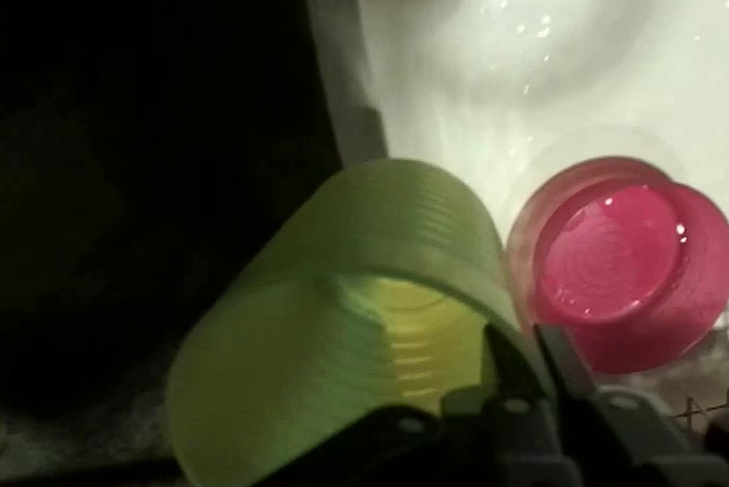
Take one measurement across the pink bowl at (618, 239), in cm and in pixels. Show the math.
Real size: about 13.3 cm
Edge pixels: (537, 191), (708, 332)
Size in pixels = sqrt((708 - 537)^2 + (332 - 191)^2) = 222 px
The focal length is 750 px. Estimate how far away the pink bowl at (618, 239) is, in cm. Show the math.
Depth = focal length * real size / size in pixels = 750 * 13.3 / 222 = 44.9 cm
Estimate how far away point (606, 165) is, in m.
0.442
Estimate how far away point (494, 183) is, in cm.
44.0
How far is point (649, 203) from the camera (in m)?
0.448
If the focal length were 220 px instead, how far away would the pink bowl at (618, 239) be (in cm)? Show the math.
Depth = focal length * real size / size in pixels = 220 * 13.3 / 222 = 13.2 cm
